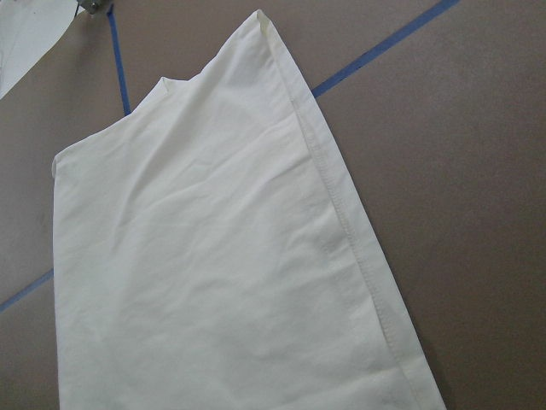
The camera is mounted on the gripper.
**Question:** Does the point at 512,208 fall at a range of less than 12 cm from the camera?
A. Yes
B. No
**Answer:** B

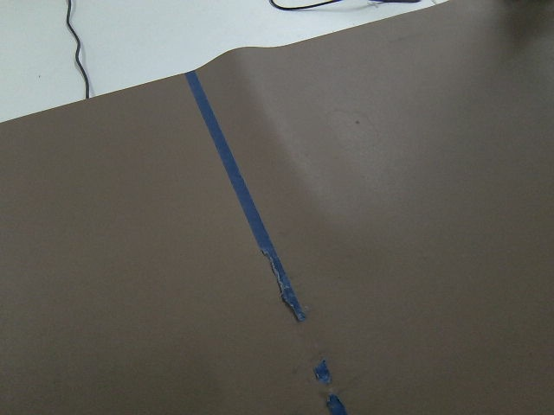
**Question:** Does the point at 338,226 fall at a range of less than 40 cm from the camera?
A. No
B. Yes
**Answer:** B

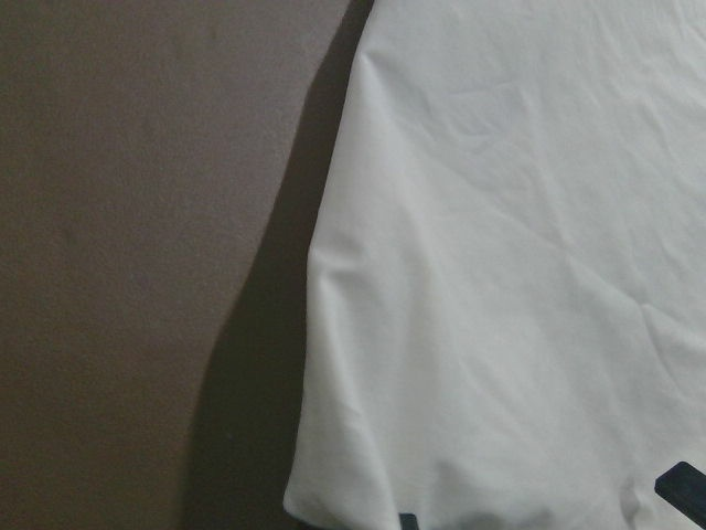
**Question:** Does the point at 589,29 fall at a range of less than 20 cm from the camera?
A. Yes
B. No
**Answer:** B

